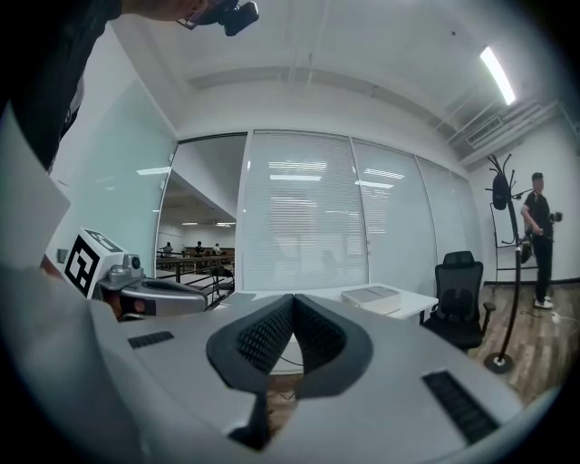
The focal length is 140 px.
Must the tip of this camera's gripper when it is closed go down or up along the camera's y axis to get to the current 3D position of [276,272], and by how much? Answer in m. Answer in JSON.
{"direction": "down", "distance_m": 0.289}

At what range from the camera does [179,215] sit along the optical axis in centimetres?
486.4

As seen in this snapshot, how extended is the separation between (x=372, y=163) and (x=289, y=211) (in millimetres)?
1104

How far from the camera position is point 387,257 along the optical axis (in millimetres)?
1146

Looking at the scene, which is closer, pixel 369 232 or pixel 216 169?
pixel 369 232

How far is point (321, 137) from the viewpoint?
1323 mm

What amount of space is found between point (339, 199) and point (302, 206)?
0.354 meters

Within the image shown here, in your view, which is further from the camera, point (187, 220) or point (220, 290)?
point (187, 220)

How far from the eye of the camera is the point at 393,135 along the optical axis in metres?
1.433

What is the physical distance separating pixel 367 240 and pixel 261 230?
931 millimetres

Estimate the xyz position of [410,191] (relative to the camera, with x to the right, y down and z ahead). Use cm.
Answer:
(140.7, -44.9, 131.2)

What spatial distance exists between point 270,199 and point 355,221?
0.782 meters

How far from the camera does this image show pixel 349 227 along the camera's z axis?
1.163 metres

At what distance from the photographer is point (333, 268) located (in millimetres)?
1091

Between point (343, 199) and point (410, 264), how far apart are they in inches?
39.44

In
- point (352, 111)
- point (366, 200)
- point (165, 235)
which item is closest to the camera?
point (366, 200)

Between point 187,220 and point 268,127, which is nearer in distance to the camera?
point 268,127

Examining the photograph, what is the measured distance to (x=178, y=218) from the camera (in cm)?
486.2

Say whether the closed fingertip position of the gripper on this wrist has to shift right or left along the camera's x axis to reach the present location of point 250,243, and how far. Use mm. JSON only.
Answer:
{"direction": "left", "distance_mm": 336}

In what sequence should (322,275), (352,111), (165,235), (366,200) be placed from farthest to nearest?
1. (165,235)
2. (352,111)
3. (366,200)
4. (322,275)

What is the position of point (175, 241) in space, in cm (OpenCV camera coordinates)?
(-503.9, 53.0, 477.8)

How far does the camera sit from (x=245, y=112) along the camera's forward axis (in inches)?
49.86

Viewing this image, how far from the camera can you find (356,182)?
1.250 meters

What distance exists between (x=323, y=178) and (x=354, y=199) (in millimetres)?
351

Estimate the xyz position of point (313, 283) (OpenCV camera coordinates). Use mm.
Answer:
(160, 438, 1057)

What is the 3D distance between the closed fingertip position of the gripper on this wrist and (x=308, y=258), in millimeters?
1010

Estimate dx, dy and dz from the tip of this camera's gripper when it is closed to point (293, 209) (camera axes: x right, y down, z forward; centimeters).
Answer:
(0.6, -21.7, 104.3)
